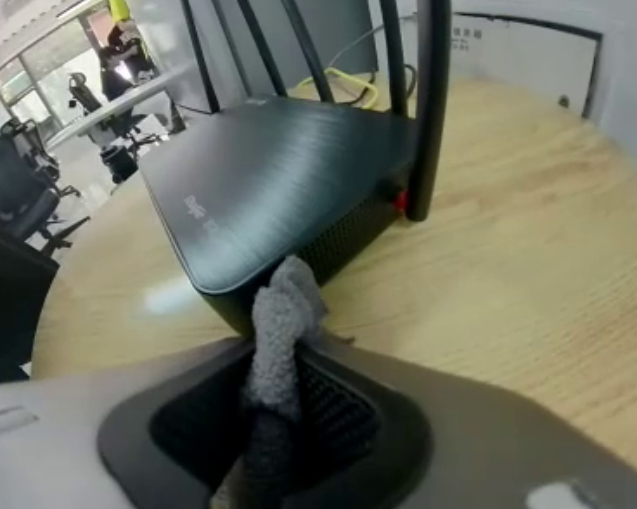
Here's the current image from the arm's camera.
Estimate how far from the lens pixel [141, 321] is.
156mm.
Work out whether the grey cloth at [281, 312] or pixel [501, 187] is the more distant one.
Pixel [501, 187].
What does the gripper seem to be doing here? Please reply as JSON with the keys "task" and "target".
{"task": "wiping or dusting with a grey cloth", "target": "black device with antennas"}
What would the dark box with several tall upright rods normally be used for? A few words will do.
providing Wi-Fi internet
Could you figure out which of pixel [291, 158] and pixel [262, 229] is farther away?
Pixel [291, 158].
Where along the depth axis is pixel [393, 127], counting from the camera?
166mm.
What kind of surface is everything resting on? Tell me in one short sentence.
It is a light wood-grain tabletop with a curved edge.
